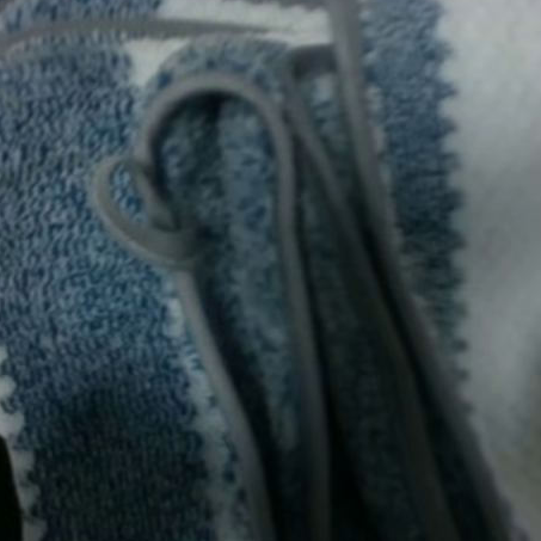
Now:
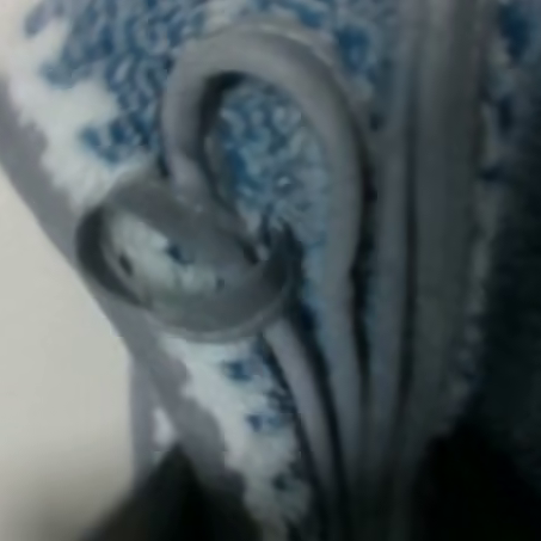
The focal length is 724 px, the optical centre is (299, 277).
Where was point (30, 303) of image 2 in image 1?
out of view
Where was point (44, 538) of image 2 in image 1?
out of view
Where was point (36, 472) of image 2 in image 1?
out of view
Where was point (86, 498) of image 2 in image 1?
out of view
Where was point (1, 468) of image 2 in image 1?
out of view
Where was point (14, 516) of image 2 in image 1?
out of view
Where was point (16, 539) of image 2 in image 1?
out of view
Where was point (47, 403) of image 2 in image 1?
out of view
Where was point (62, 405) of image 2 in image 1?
out of view
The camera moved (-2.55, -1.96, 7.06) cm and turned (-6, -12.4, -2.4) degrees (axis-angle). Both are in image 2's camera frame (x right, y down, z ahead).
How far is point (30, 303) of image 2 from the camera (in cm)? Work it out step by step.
Same point in image 1: out of view, so can't triangulate
Depth ≈ 11.8 cm
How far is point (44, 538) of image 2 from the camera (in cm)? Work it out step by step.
Same point in image 1: out of view, so can't triangulate
Depth ≈ 13.2 cm
